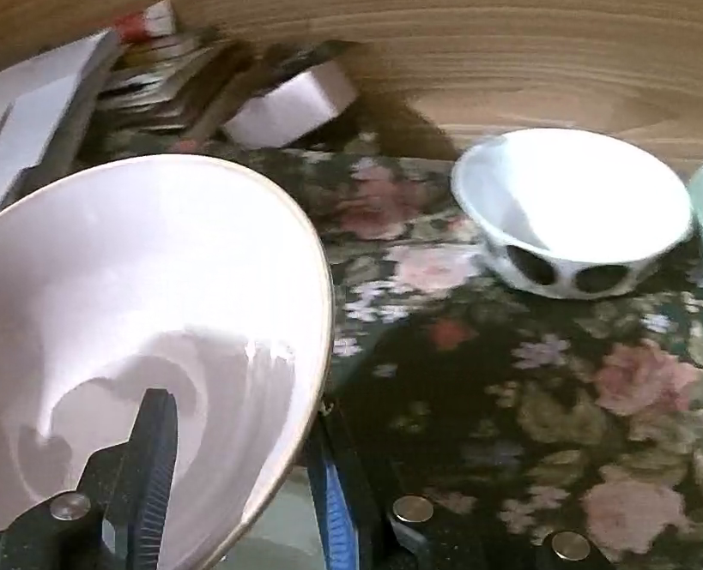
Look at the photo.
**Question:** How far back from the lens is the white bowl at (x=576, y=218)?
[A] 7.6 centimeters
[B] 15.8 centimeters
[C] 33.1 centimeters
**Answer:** [C] 33.1 centimeters

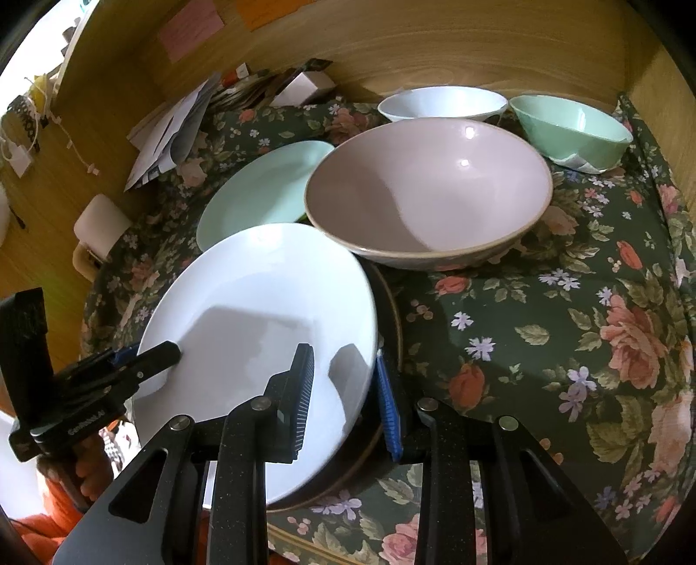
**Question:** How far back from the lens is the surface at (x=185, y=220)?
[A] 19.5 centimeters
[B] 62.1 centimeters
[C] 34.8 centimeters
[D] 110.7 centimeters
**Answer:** [C] 34.8 centimeters

